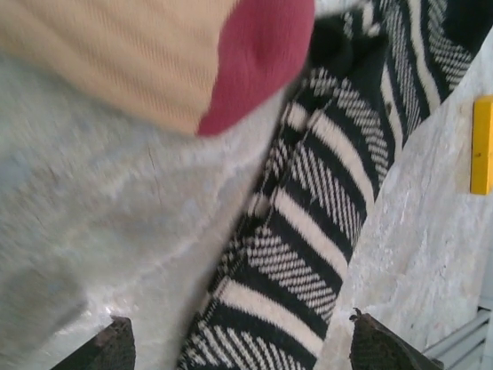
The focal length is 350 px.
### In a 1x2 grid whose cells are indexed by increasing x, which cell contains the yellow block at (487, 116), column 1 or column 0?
Column 1

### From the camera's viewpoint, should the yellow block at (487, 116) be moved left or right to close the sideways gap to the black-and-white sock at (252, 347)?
Left

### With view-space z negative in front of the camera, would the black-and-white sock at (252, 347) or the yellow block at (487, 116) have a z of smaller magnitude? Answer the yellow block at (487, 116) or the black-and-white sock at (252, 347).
The black-and-white sock

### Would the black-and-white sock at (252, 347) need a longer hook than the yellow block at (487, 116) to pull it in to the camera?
No

